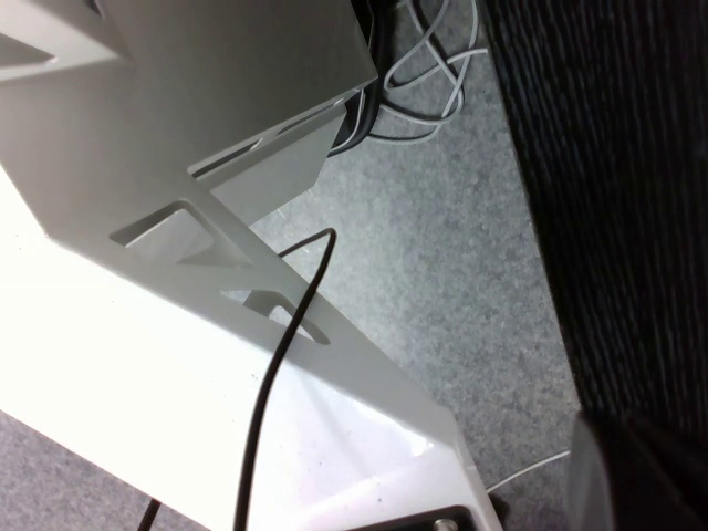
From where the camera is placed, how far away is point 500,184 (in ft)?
3.045

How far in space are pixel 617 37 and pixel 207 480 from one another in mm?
236

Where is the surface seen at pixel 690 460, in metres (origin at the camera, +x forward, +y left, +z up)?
(0.094, -0.048, -0.026)

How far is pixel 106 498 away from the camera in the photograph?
145.6 centimetres

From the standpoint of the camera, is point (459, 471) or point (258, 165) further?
point (258, 165)

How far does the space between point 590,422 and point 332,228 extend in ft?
2.963

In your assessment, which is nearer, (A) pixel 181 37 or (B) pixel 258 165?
(A) pixel 181 37

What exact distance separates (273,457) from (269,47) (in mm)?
358

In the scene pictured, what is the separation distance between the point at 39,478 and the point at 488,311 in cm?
105.7

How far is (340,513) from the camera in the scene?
27.5 cm

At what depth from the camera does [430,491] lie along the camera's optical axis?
10.24 inches

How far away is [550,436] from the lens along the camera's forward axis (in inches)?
43.33

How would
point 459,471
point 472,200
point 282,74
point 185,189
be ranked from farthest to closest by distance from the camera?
point 472,200 > point 282,74 > point 185,189 > point 459,471

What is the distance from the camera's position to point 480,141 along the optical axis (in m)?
0.904

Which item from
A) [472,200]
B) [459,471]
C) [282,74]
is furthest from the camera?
[472,200]

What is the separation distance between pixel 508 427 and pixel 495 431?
2.4 centimetres

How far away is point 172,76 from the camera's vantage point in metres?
0.406

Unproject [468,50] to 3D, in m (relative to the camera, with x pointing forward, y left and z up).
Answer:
(0.830, -0.152, 0.276)

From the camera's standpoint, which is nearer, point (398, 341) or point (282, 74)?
point (282, 74)

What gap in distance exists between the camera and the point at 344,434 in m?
0.268

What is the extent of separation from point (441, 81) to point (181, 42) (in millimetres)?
518

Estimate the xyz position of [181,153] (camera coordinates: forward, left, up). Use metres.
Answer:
(0.411, 0.100, 0.074)

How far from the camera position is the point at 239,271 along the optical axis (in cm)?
33.9
